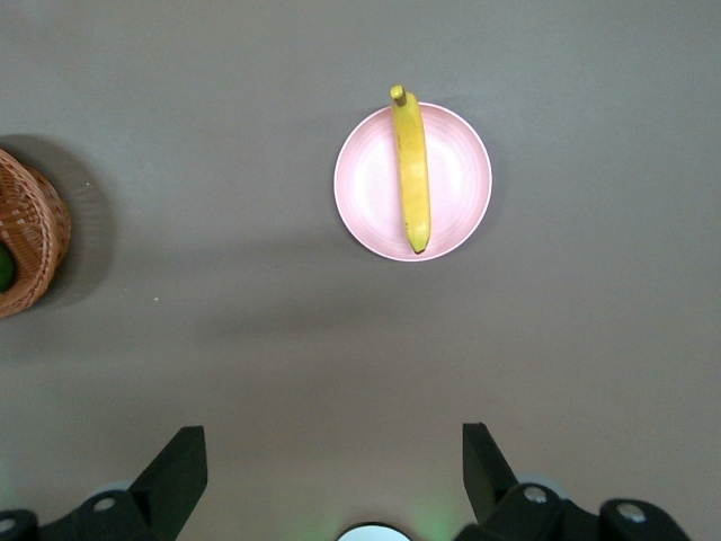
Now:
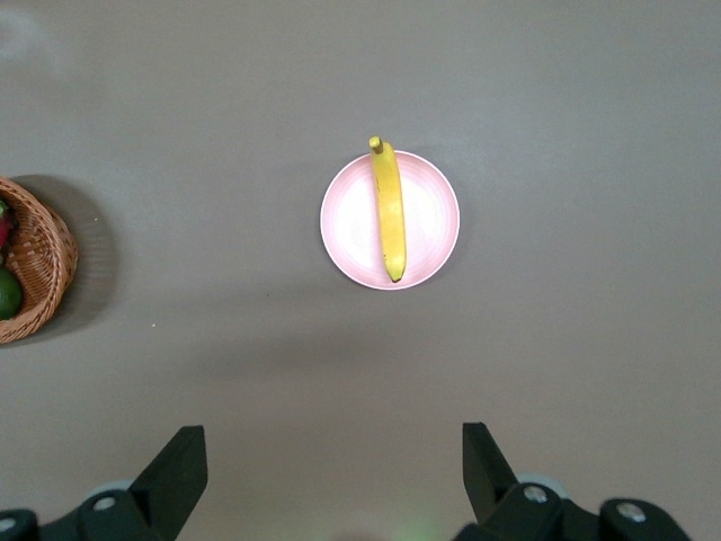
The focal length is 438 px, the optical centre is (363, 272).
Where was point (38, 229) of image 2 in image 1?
[26, 195]
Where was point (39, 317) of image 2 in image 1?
[33, 291]
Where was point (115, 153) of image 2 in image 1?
[104, 109]
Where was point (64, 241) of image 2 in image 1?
[54, 209]
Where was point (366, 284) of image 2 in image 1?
[385, 255]
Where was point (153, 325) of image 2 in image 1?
[155, 298]
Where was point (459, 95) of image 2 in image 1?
[494, 35]
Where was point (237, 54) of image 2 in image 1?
out of view
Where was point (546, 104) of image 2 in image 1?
[597, 44]
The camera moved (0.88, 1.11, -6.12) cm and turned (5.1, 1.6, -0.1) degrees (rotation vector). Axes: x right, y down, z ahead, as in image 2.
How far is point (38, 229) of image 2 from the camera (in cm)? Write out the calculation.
Match in image 1: (26, 195)
Lens distortion: small
Without the rotation = (26, 195) rotated by (-5.1, -1.6, 0.1) degrees = (10, 233)
Shift in x = 10 - 38 = -28 px
Pixels from centre = 10 - 363 = -353 px
Depth = (focal length * move right - pixels from centre * move ahead) / shift = (438 * 0.88 - (-353) * (-6.12)) / (-28) = (385.44 - 2160.36) / (-28) = -1774.92 / (-28) = 63.4 cm
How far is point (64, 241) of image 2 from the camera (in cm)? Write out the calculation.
Match in image 1: (54, 209)
Lens distortion: small
Without the rotation = (54, 209) rotated by (-5.1, -1.6, 0.1) degrees = (38, 247)
Shift in x = 38 - 64 = -26 px
Pixels from centre = 38 - 363 = -325 px
Depth = (focal length * move right - pixels from centre * move ahead) / shift = (438 * 0.88 - (-325) * (-6.12)) / (-26) = (385.44 - 1989) / (-26) = -1603.56 / (-26) = 61.7 cm
